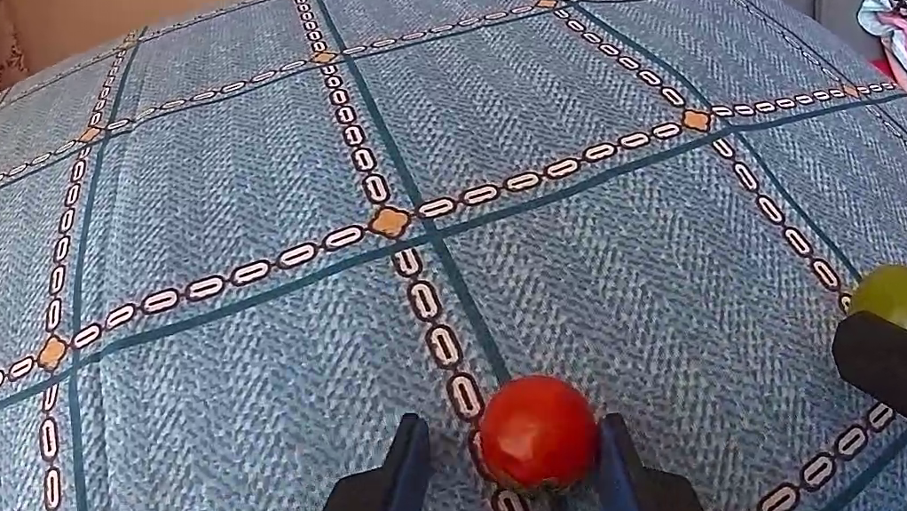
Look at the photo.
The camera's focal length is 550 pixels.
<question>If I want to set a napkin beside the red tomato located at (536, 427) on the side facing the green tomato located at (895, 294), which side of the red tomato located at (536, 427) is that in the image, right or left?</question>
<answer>right</answer>
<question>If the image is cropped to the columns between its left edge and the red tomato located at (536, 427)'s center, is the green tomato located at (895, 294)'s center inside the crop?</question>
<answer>no</answer>
